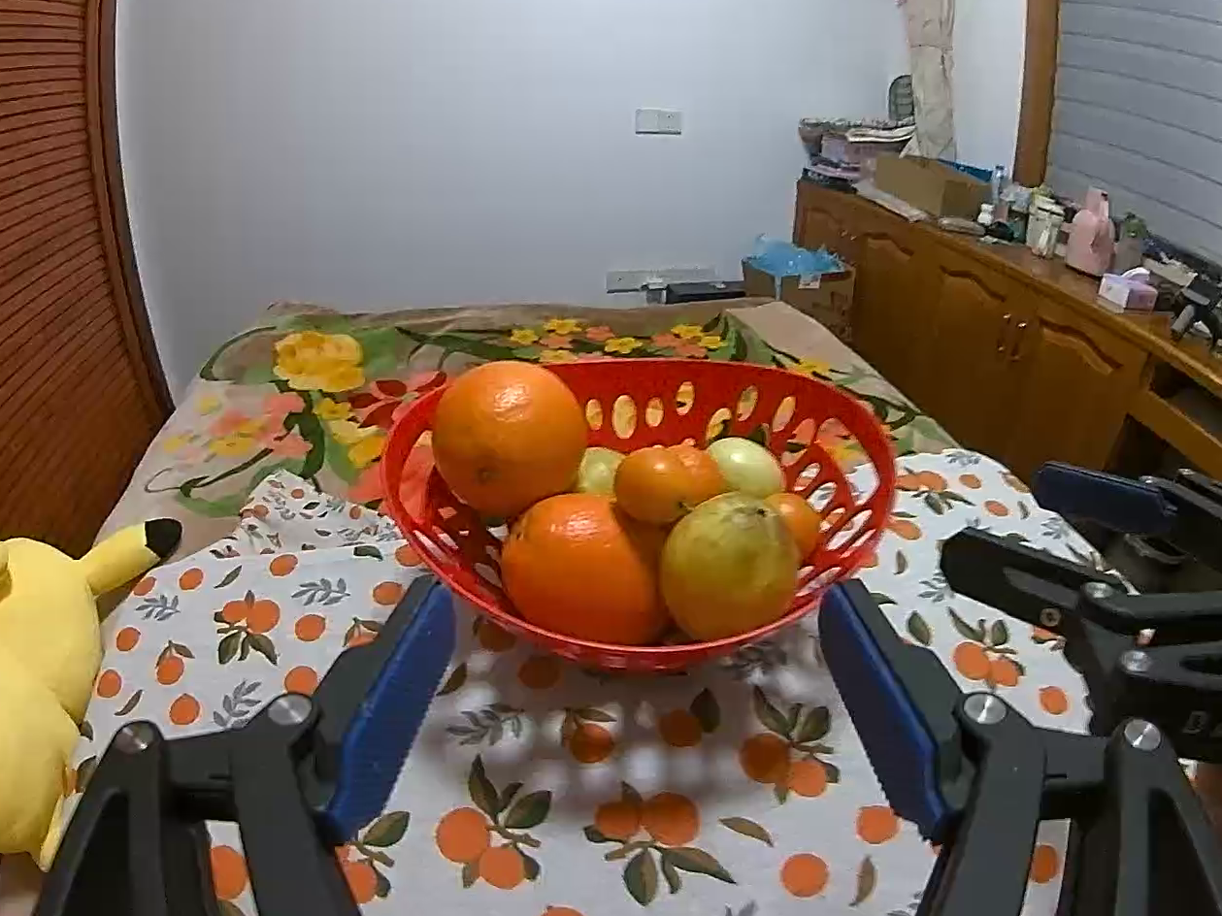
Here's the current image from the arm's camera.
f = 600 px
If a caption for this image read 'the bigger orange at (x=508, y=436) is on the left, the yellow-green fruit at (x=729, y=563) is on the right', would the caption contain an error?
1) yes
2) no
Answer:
2) no
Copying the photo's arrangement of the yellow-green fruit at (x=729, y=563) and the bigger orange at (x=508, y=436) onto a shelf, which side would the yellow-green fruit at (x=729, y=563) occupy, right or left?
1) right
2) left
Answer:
1) right
